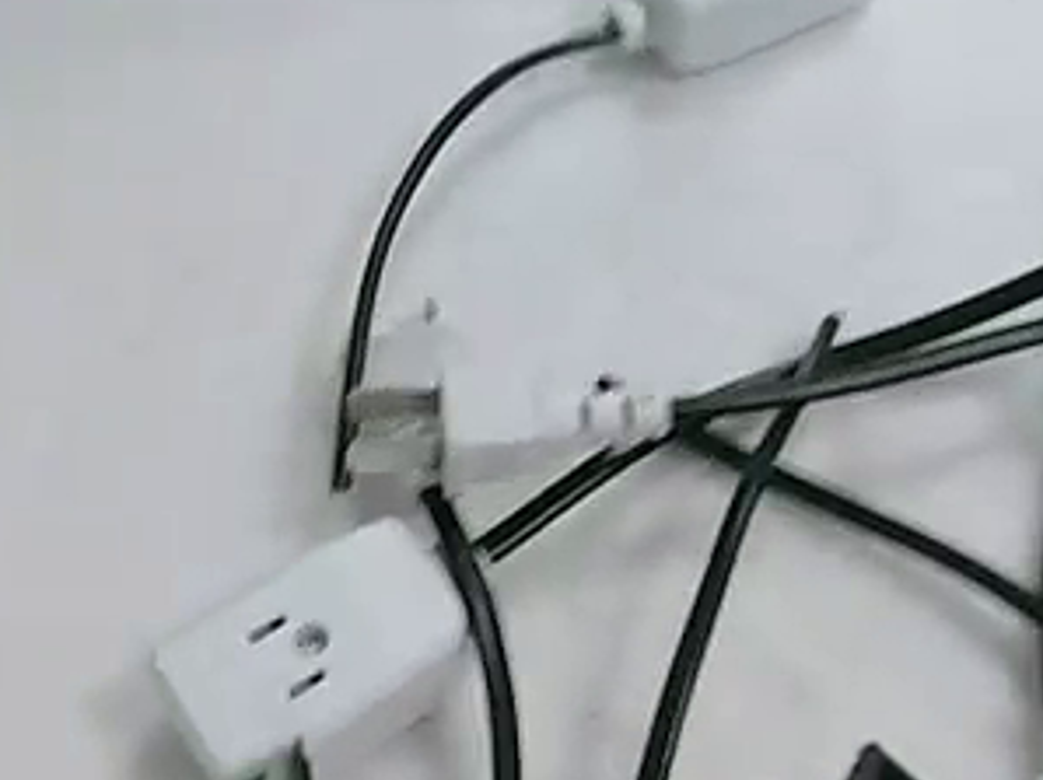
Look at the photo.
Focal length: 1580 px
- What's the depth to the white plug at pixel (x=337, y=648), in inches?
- Roughly 9.8 inches
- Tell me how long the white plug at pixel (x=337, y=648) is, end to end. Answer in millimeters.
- Roughly 47 millimeters
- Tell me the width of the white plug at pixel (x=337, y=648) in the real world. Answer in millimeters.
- Roughly 31 millimeters
